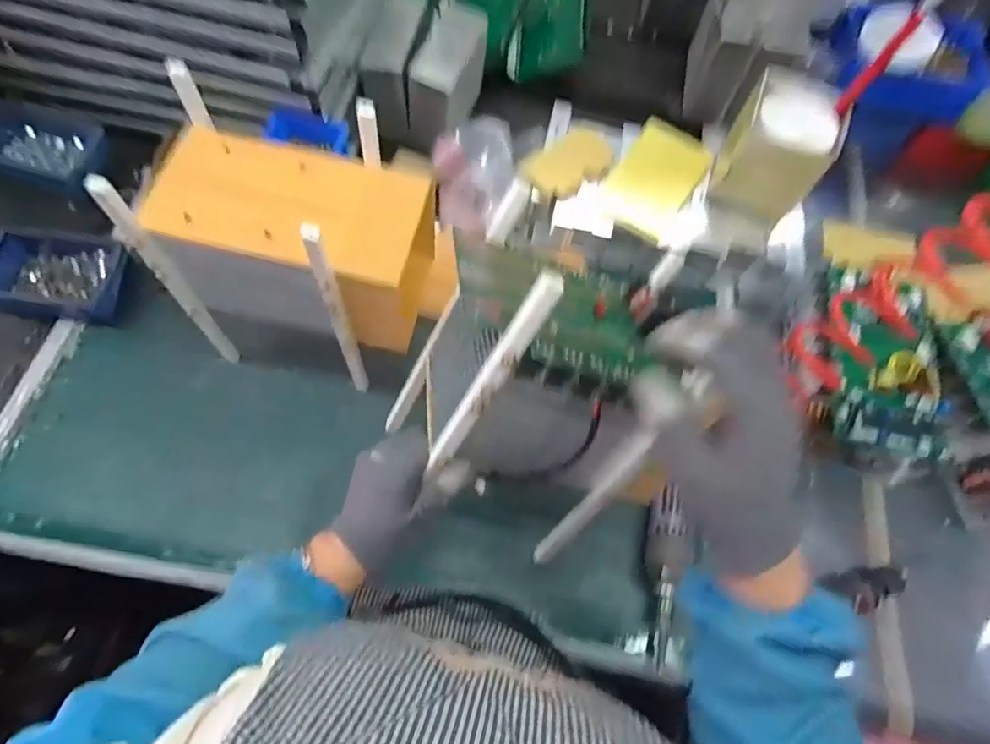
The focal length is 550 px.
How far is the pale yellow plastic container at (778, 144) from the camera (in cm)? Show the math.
Endpoints: (815, 79), (747, 215)
Real size ≈ 18.6 cm
Size in pixels = √((815 - 747)² + (215 - 79)²) = 152 px
Depth = focal length · real size / size in pixels = 550 · 18.6 / 152 = 67.3 cm
